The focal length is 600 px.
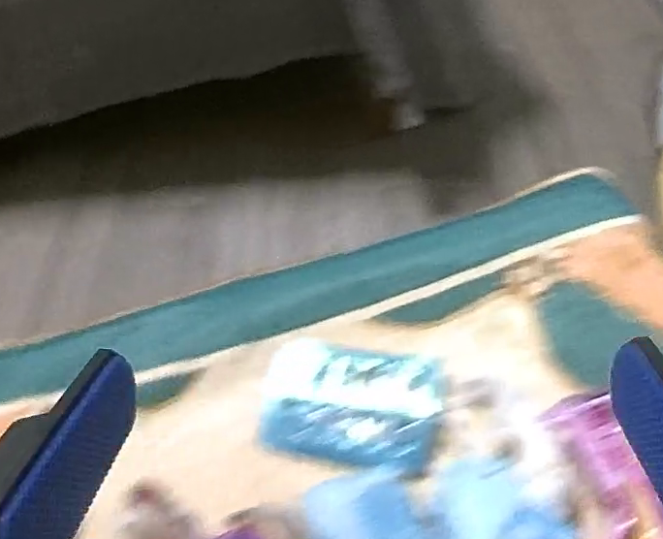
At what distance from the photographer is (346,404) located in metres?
0.334

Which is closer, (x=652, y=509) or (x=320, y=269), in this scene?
(x=652, y=509)

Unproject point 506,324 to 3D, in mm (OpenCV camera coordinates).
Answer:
(105, 35, 352)

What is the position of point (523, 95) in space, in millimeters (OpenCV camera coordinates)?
(291, -259, 842)

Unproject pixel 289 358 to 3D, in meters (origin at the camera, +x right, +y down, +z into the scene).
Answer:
(-0.026, 0.054, 0.360)

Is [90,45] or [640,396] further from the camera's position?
[90,45]

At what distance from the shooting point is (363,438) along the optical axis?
0.321 meters

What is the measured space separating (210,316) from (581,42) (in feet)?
2.749

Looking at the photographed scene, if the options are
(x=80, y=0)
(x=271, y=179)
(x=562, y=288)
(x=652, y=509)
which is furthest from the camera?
(x=271, y=179)

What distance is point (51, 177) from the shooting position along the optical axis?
2.905 feet

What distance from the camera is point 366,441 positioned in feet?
1.051

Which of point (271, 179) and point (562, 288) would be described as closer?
point (562, 288)

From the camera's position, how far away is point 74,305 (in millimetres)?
722

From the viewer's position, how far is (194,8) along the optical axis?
26.03 inches

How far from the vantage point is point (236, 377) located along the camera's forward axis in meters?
0.360

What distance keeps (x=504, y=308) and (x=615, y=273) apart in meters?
0.078

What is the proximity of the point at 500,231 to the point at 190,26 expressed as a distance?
496 millimetres

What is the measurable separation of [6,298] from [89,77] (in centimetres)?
32.7

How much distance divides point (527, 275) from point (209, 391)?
0.691 feet

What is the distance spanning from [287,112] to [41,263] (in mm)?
433

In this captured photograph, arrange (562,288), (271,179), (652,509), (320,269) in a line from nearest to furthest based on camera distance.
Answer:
(652,509) → (562,288) → (320,269) → (271,179)

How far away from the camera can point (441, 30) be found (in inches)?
28.07

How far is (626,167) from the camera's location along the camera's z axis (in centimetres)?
72.2
